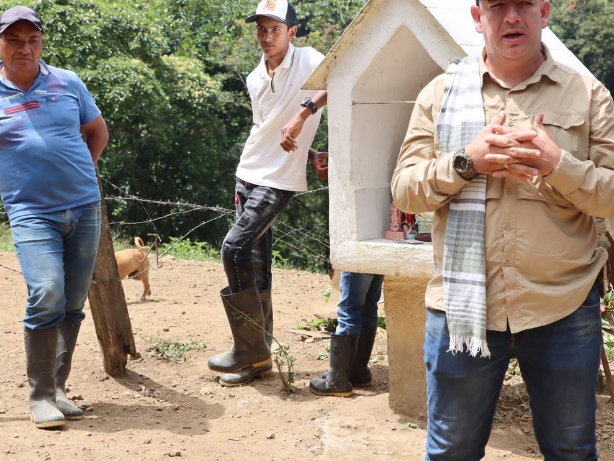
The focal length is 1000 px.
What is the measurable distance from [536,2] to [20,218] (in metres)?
2.98

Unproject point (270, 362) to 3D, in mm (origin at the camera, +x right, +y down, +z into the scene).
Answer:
(-209, 771, 5846)

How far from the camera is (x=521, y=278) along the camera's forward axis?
8.64 ft

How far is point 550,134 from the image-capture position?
8.76 ft

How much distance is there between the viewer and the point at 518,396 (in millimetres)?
5239

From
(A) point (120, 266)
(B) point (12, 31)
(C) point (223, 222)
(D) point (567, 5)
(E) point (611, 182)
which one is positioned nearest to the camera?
(E) point (611, 182)

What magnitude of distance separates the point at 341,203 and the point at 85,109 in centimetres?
139

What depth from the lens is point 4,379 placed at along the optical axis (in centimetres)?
584

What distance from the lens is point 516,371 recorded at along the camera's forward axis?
5.63 meters

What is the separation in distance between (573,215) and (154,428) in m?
2.99

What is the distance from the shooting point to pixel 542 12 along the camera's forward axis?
2755 millimetres

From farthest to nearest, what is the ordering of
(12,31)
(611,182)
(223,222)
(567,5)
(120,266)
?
(567,5) → (223,222) → (120,266) → (12,31) → (611,182)

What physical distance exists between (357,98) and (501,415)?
5.85 ft

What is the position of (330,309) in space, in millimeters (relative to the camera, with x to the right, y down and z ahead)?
(167, 559, 7042)

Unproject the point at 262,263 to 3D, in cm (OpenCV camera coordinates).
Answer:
(-26, 19, 583)

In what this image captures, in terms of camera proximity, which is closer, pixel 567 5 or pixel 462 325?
pixel 462 325

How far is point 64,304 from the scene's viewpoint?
16.3 feet

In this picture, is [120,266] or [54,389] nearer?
[54,389]

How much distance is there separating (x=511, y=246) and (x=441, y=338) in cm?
32

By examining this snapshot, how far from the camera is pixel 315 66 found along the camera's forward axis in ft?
18.5

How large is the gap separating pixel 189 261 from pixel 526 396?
509 centimetres

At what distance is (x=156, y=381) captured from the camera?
5897 mm

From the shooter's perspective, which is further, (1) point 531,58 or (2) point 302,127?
(2) point 302,127
